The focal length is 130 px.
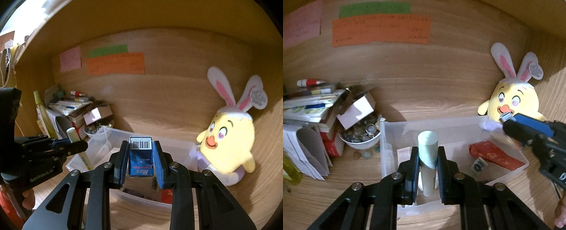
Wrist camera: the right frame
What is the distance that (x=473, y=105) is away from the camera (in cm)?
38.5

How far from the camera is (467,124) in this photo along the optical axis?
0.298m

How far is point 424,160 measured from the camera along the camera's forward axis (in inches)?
4.02

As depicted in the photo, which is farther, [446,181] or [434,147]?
[434,147]

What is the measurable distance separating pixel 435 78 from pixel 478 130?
0.174m

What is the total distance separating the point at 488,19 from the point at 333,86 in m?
0.387

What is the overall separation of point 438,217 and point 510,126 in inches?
7.13

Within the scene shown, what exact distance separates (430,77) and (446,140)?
15.5cm

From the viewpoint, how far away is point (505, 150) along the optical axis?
0.250 m

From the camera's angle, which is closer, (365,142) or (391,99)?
(365,142)

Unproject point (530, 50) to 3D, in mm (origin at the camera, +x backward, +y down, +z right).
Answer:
(-275, -208, 329)

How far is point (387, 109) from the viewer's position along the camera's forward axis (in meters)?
0.320

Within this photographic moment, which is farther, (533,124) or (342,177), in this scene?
(342,177)

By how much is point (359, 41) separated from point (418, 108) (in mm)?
218

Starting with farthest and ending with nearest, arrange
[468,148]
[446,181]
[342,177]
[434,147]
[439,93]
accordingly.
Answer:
1. [439,93]
2. [468,148]
3. [342,177]
4. [434,147]
5. [446,181]

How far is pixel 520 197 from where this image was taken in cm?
18.8

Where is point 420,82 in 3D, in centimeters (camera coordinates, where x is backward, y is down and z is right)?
(-30.3, -7.6, -1.1)

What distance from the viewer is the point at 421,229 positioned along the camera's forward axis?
5.91 inches

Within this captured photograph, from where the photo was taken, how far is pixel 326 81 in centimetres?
23.2

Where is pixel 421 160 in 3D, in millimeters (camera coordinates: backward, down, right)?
(-106, 39, -3)

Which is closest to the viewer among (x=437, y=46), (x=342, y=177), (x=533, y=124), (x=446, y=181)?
(x=446, y=181)

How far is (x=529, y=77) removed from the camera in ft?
0.877

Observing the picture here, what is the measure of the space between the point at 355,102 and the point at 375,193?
0.190 m
